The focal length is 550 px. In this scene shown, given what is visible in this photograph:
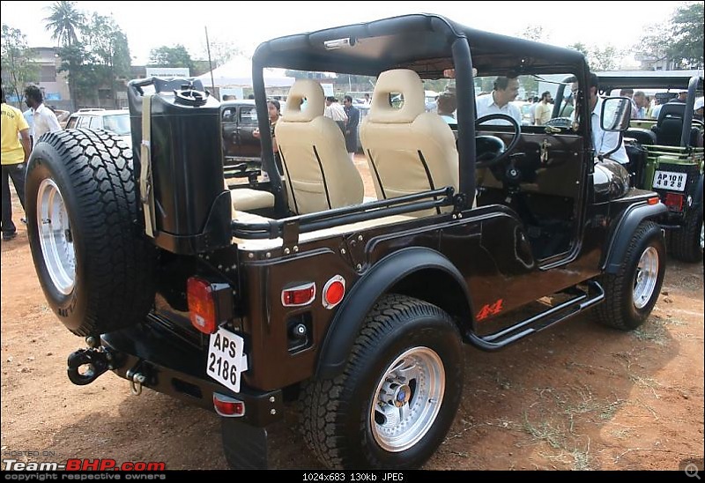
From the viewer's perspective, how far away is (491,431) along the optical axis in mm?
3168

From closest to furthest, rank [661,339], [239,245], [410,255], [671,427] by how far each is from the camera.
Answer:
[239,245], [410,255], [671,427], [661,339]

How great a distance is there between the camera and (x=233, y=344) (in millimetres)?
2236

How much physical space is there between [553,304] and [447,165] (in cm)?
194

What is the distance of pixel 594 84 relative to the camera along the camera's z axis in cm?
395

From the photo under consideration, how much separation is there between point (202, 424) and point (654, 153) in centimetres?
577

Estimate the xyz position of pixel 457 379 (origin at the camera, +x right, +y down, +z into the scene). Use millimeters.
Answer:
(549, 719, 2889)

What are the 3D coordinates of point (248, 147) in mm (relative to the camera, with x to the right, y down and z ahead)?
(-2600, -2337, 13805)

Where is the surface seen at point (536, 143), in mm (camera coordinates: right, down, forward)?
(1354, -724, 4086)

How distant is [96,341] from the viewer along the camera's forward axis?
2900 millimetres

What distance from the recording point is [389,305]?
2.62 meters

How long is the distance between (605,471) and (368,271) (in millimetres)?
1662

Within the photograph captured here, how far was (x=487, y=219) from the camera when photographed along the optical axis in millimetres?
3018

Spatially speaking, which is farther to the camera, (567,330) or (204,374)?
(567,330)

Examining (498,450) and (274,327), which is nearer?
(274,327)

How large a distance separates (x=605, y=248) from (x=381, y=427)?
7.95 ft

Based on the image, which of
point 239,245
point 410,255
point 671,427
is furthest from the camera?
point 671,427

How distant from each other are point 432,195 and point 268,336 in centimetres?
117

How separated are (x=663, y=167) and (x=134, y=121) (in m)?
5.96

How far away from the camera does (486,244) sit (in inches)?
120

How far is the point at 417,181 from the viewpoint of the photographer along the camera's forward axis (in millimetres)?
3156

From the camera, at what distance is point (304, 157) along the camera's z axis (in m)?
3.46
